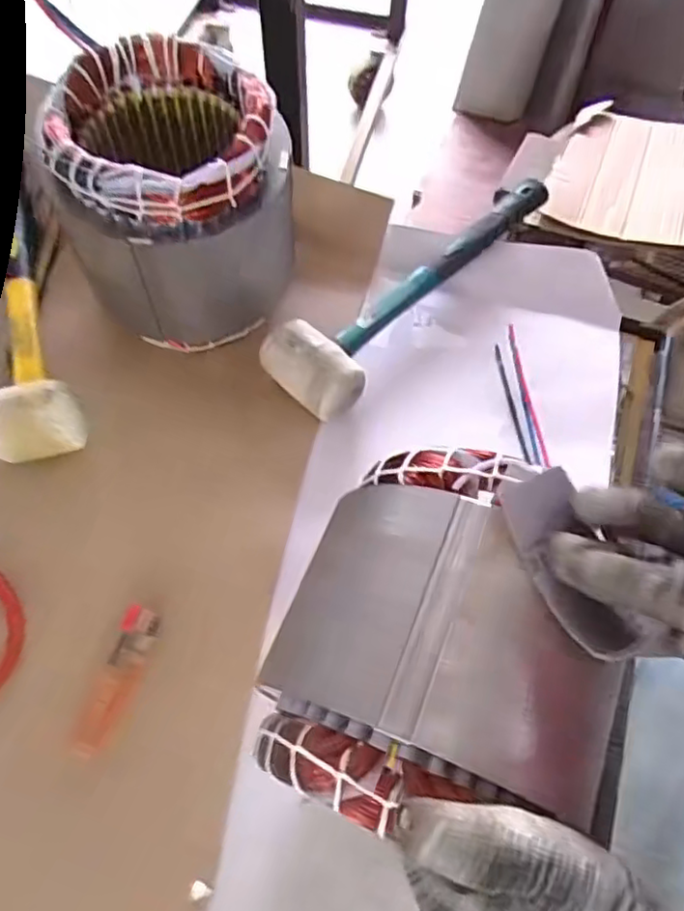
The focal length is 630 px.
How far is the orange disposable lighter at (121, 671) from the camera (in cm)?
37.4
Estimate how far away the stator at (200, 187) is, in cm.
43.3
